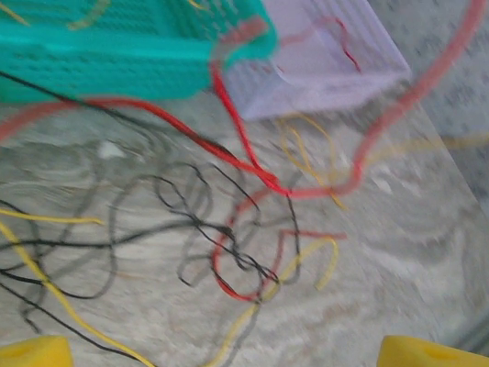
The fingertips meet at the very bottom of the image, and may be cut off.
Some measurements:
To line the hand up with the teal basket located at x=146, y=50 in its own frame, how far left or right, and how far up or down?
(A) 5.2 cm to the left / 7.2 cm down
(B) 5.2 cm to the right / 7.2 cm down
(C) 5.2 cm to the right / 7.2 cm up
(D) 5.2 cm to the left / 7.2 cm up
D
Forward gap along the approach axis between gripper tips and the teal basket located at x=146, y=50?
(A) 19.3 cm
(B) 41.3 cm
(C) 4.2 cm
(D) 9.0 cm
A
